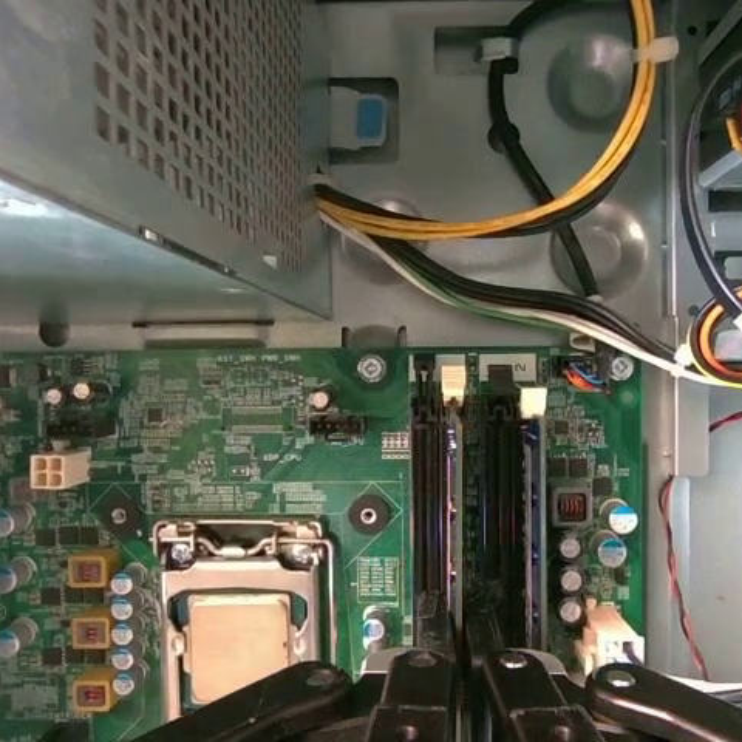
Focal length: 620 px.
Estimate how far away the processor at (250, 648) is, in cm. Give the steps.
Actual size ≈ 3.0 cm
Endpoints: (186, 648), (289, 648)
Apparent size = 289 − 186 = 103 px
Depth = focal length × actual size / apparent size = 620 × 3.0 / 103 = 18.1 cm
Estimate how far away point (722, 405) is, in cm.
19.0
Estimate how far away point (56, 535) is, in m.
0.184
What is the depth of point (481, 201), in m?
0.190
